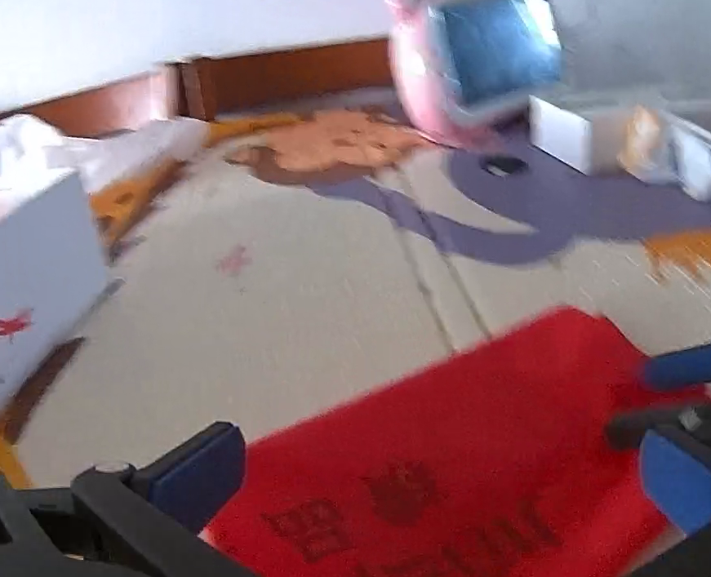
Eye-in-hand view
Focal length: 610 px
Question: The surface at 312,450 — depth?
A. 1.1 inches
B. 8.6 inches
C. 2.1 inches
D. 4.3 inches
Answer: B. 8.6 inches

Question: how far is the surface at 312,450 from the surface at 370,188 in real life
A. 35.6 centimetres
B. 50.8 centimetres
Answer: A. 35.6 centimetres

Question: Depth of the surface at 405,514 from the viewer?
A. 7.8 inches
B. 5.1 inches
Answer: A. 7.8 inches

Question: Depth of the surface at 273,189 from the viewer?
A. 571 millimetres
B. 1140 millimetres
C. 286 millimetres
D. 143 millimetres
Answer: A. 571 millimetres

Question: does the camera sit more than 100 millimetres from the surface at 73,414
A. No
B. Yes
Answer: B. Yes

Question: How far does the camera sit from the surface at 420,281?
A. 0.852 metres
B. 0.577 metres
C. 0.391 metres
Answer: C. 0.391 metres

